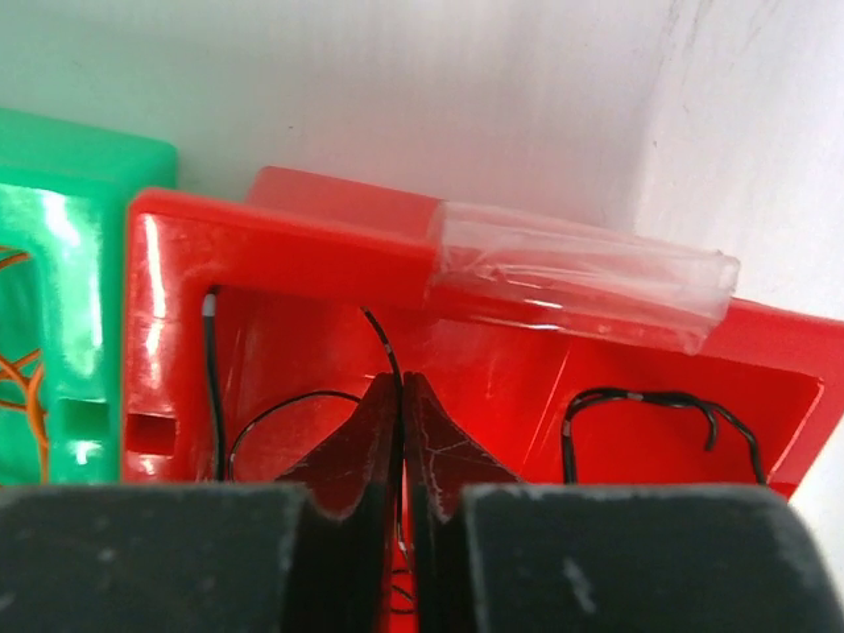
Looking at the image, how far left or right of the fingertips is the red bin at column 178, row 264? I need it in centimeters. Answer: For the fingers to line up with the red bin at column 178, row 264, the hand should shift 2.7 cm left.
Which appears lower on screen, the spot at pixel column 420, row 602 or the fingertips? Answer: In the photo, the spot at pixel column 420, row 602 appears lower than the fingertips.
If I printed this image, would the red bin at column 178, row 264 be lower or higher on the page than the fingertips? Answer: In the image, the red bin at column 178, row 264 appears higher than the fingertips.
